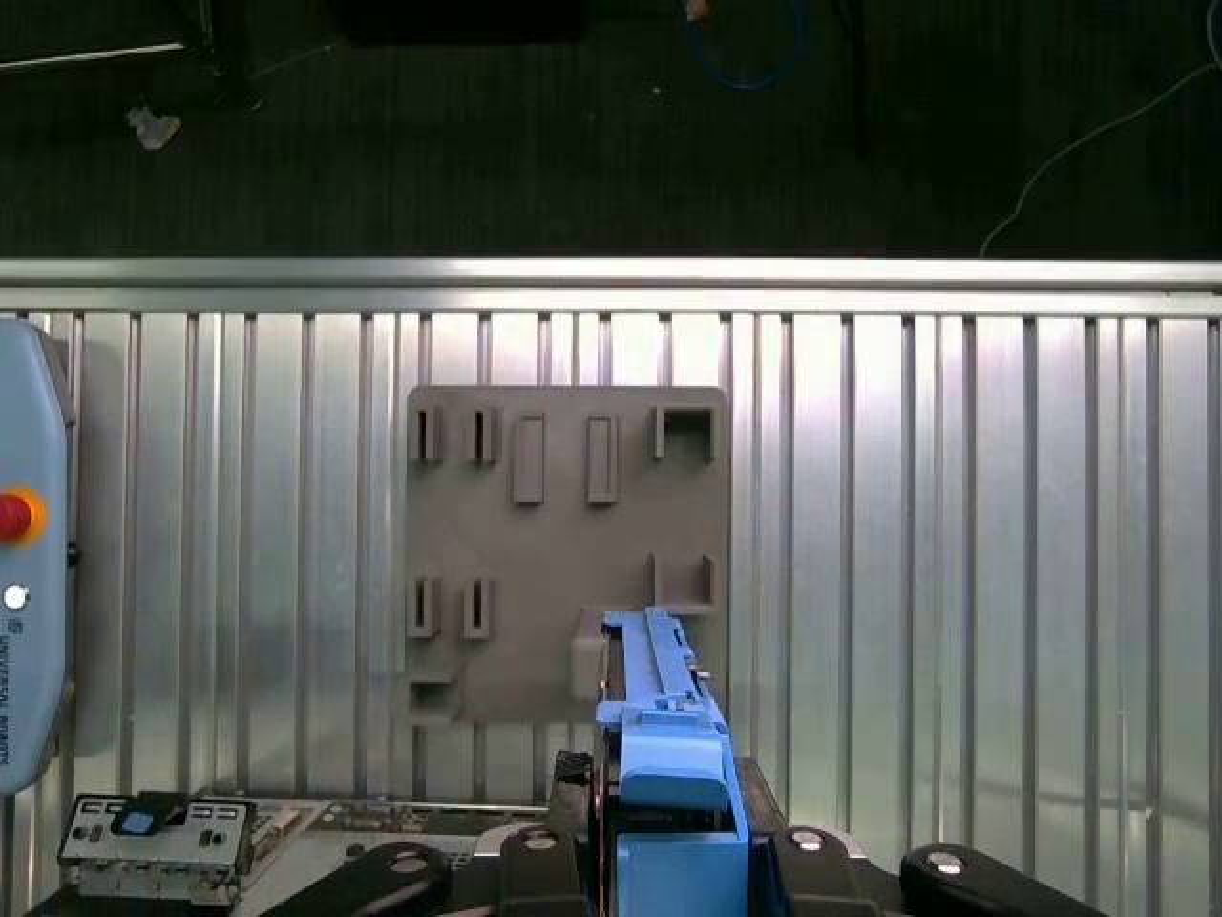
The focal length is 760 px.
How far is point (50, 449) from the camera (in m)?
0.460
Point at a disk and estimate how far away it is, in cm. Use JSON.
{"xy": [659, 734], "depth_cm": 12.8}
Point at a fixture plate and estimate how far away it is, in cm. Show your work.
Location: (566, 554)
Edge pixels: (564, 718), (567, 385)
Span in the image = √((567 - 564)² + (718 - 385)²) = 333 px
Physical span ≈ 21.4 cm
Depth = focal length × physical span / span in the image = 760 × 21.4 / 333 = 48.8 cm
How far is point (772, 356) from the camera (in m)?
0.496
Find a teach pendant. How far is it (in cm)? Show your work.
Location: (21, 574)
Edge pixels: (37, 327), (37, 780)
Span in the image = 780 - 327 = 453 px
Physical span ≈ 28.2 cm
Depth = focal length × physical span / span in the image = 760 × 28.2 / 453 = 47.3 cm
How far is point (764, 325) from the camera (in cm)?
49.7
